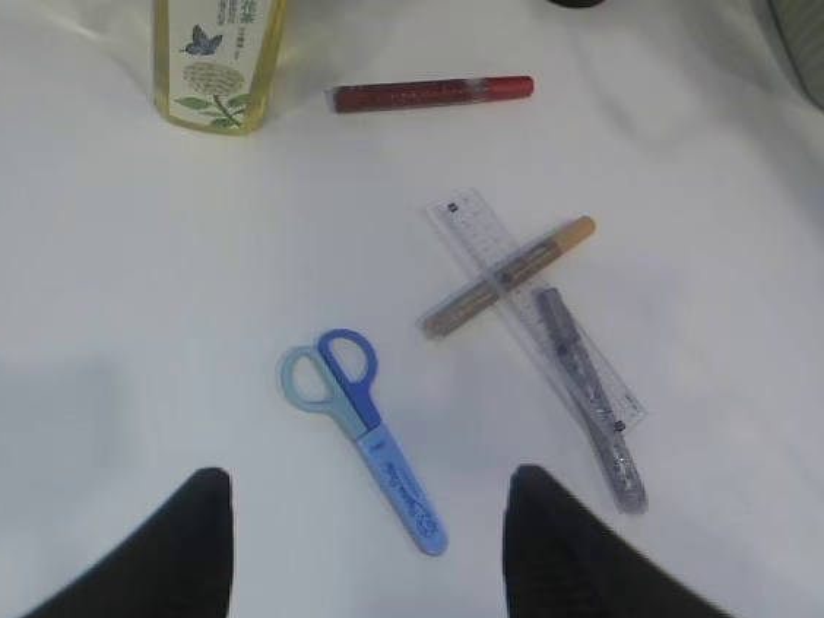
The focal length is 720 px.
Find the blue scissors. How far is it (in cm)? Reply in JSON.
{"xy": [348, 402], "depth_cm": 36.0}
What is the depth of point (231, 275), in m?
0.371
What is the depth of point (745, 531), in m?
0.403
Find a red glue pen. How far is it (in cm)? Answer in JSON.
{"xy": [430, 94], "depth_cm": 43.1}
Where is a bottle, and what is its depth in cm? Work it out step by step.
Location: (215, 44)
Edge pixels: (155, 67), (275, 67)
Size in pixels = 275 - 155 = 120 px
Physical size: about 5.8 cm
Distance from the camera = focal length * physical size / size in pixels = 720 * 5.8 / 120 = 34.8 cm
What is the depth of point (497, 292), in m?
0.402
